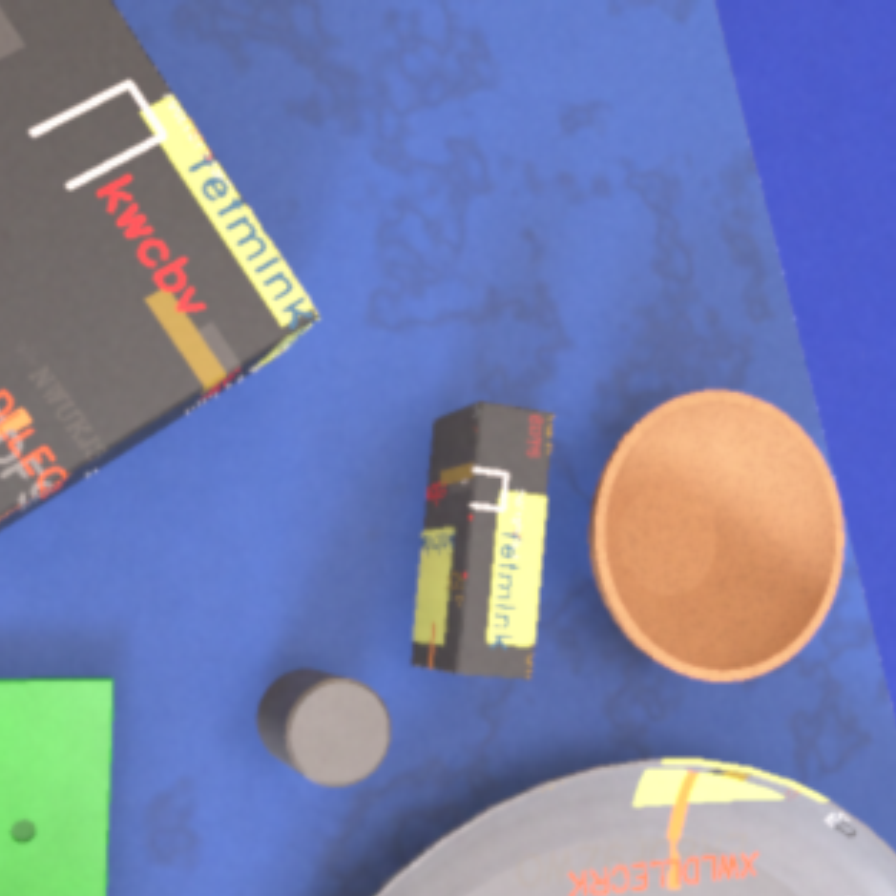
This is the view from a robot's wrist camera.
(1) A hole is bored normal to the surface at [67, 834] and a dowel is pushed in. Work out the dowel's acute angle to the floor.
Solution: 90 deg
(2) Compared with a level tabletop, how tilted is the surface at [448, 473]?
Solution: 90 deg
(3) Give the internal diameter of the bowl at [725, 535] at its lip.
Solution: 7.8 centimeters
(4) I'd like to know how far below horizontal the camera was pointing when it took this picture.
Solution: 69 deg
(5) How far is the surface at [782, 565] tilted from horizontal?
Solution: 55 deg
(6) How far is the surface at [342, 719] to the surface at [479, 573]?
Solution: 5.1 centimeters
